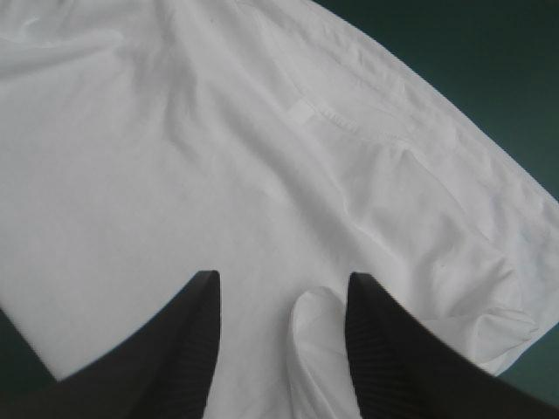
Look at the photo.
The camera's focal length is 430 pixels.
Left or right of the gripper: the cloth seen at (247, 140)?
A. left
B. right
A

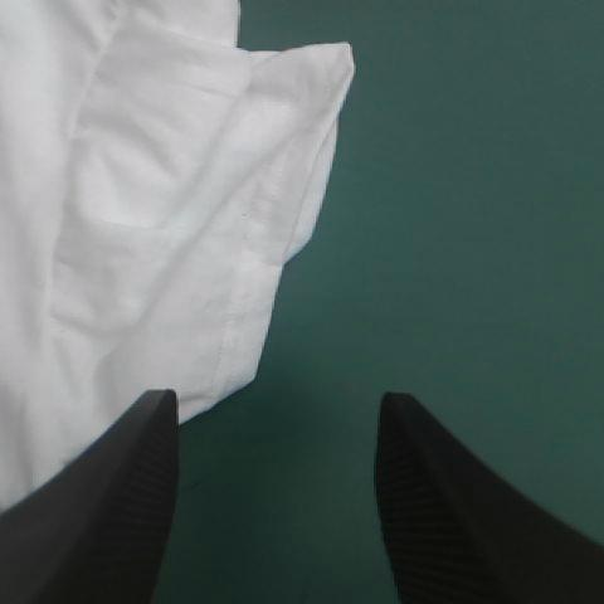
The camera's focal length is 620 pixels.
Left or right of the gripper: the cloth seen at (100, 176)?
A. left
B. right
A

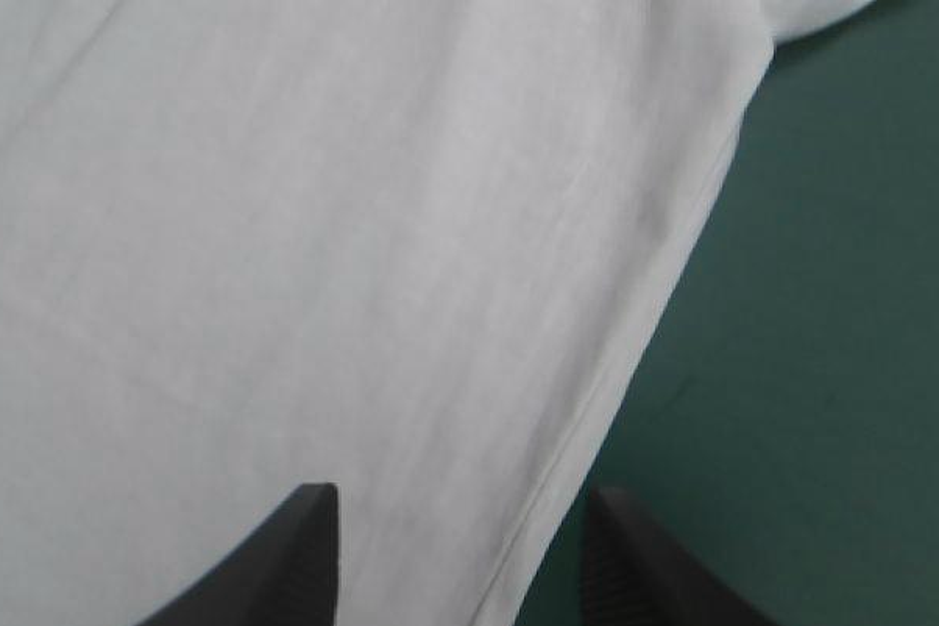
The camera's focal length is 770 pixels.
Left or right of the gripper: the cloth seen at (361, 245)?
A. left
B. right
A

